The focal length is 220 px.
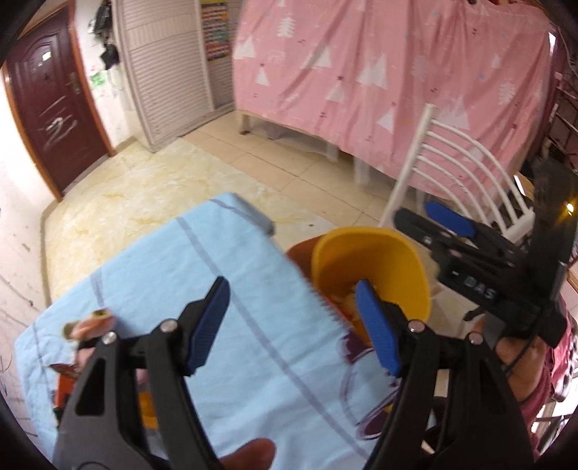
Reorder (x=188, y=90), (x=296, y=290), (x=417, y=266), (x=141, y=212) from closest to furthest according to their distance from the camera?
(x=296, y=290), (x=417, y=266), (x=141, y=212), (x=188, y=90)

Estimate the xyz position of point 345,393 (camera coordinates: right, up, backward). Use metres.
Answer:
(0.049, -0.153, -0.161)

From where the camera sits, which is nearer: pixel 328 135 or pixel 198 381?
pixel 198 381

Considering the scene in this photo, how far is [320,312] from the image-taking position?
21.4cm

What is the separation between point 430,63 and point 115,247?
7.017ft

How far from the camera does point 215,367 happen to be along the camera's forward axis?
17.5 centimetres

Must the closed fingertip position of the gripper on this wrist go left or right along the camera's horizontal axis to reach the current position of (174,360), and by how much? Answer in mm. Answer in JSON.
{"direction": "left", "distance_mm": 38}

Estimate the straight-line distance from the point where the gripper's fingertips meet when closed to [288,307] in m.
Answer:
0.098

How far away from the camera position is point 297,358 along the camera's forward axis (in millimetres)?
184

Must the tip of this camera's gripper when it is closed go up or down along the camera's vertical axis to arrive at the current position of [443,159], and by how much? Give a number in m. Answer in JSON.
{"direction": "up", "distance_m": 0.395}

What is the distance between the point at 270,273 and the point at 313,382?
4.88 inches

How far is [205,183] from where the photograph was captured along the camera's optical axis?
1429 mm

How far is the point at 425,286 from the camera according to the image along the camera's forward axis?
0.339m

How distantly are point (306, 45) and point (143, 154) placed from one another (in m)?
1.708

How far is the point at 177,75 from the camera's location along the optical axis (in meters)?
1.425

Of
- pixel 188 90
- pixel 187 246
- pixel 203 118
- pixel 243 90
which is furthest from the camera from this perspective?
pixel 203 118

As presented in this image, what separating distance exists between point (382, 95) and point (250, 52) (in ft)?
3.223

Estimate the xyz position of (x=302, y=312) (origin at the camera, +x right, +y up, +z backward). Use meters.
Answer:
(0.010, -0.084, -0.214)

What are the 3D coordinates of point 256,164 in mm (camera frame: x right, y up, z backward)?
(-263, 466, -1555)

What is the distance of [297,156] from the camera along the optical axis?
5.283ft

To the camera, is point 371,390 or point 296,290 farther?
point 296,290

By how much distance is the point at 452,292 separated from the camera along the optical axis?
951 millimetres

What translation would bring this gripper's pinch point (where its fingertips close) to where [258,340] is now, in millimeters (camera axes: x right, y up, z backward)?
(-33, -73, -64)

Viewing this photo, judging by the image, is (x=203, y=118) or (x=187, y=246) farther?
(x=203, y=118)

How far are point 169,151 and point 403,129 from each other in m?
1.845

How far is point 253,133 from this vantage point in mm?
1821

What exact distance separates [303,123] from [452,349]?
149.7cm
